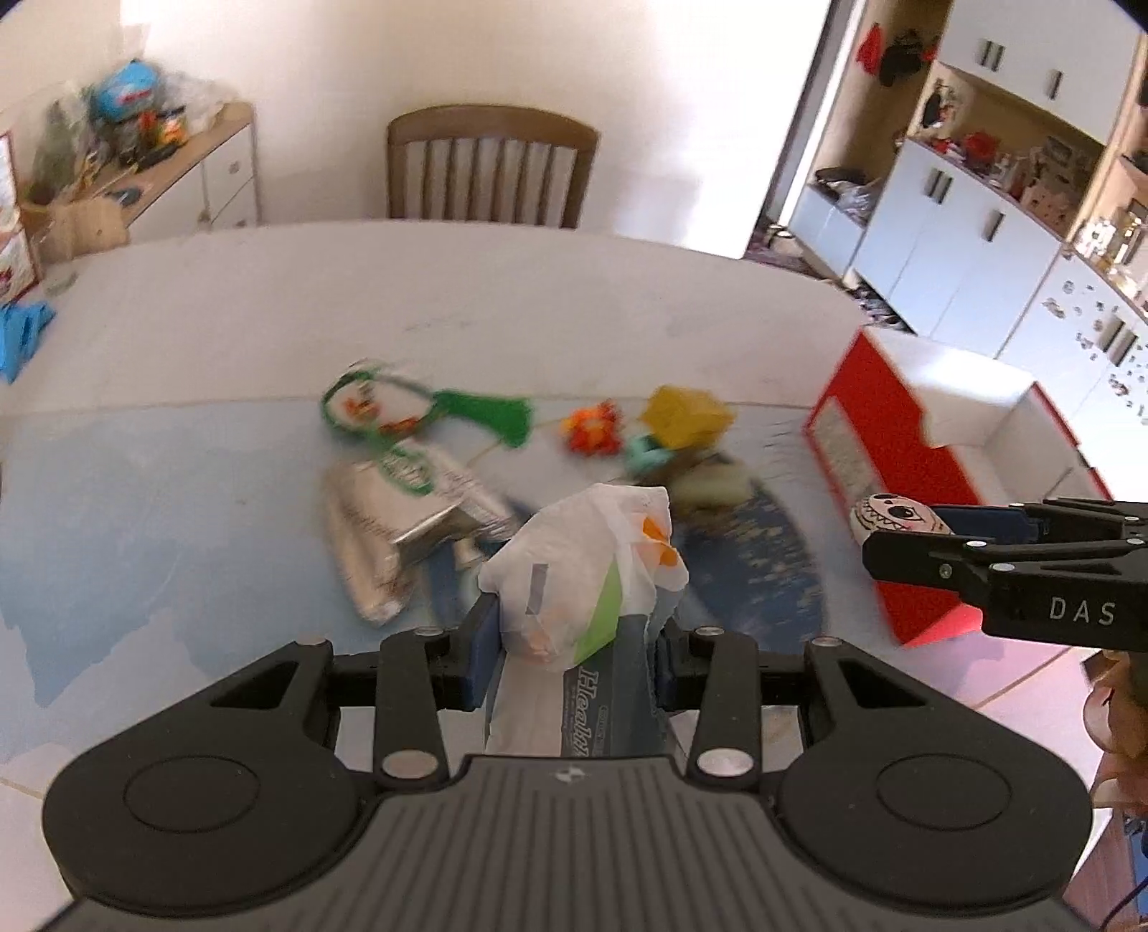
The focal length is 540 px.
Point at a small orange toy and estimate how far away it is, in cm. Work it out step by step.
Pixel: (592, 429)
Endpoints: (562, 429), (618, 427)
Span in pixels = sqrt((618 - 562)^2 + (429 - 427)^2) = 56 px
True span: about 3.7 cm
Distance from the camera = focal length * true span / span in pixels = 540 * 3.7 / 56 = 35.7 cm
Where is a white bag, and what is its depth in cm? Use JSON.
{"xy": [595, 558], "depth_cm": 13.0}
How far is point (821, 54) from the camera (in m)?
2.03
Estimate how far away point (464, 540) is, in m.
0.28
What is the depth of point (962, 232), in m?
1.62
